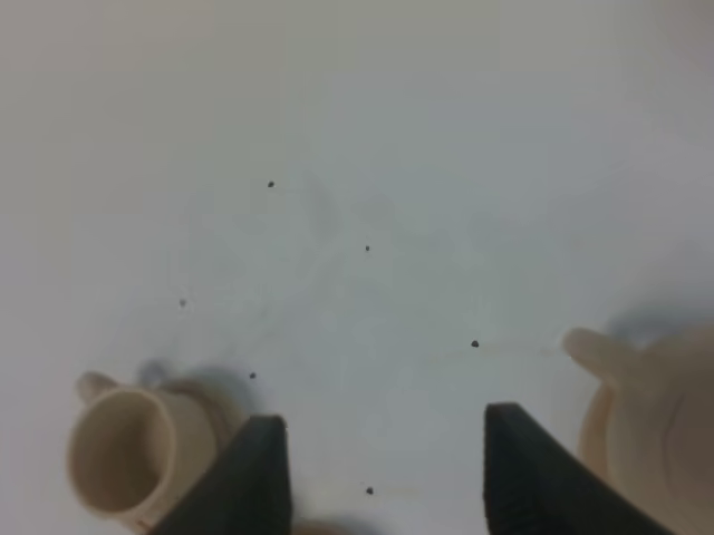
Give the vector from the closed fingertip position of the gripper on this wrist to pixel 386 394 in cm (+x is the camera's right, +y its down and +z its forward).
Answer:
(1.0, 2.7, 18.9)

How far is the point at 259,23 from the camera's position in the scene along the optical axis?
39.6cm

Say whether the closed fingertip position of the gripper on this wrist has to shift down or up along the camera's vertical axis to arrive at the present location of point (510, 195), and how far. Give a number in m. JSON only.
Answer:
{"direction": "up", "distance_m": 0.064}

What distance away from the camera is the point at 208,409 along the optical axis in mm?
324

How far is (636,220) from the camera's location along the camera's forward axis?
299 millimetres

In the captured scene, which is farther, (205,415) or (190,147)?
(190,147)

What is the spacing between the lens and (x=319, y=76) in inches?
14.69

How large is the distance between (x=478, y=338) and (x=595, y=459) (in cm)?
6.8

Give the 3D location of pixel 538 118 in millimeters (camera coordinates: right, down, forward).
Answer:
(86, -72, 328)

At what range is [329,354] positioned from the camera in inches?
12.69

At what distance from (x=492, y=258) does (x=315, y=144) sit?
0.375 ft

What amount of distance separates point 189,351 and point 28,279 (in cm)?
11.8

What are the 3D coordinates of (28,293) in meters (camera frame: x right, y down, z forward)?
(-0.187, 0.014, 0.388)

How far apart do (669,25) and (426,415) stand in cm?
21.5

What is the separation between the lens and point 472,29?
0.354 metres

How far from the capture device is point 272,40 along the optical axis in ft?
1.277

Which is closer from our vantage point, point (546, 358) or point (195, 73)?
point (546, 358)

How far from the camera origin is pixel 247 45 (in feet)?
1.292

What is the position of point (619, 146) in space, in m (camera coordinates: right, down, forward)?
(0.118, -0.056, 0.312)

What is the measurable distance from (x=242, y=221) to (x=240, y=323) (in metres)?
0.056

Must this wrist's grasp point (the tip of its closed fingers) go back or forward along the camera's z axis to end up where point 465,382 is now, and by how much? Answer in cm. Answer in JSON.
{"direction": "forward", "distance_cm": 18.0}

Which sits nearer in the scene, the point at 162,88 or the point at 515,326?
the point at 515,326

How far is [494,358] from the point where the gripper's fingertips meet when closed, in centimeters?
18.8

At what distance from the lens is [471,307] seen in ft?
1.016

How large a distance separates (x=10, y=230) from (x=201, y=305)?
5.53 inches
